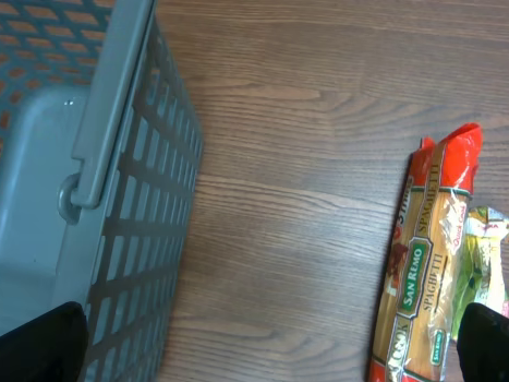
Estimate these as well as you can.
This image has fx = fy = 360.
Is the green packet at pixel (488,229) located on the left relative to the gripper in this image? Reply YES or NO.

NO.

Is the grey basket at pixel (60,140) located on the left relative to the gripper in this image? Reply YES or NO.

YES.

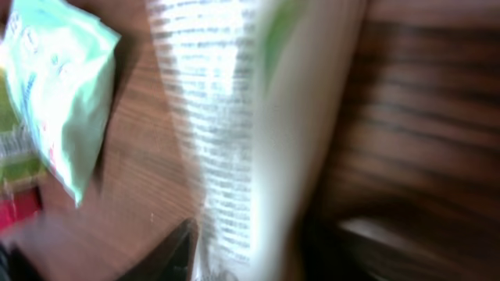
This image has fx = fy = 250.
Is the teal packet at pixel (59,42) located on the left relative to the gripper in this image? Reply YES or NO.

YES.

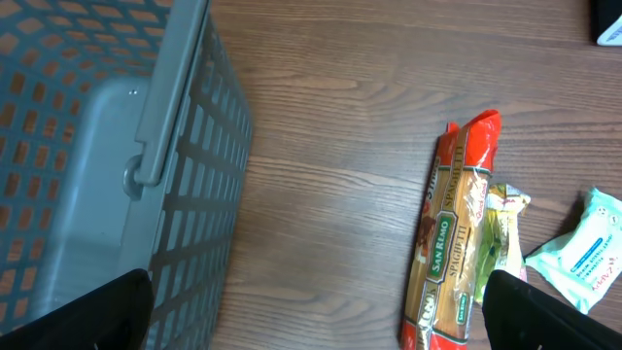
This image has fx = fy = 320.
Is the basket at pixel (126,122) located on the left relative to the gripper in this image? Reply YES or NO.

YES.

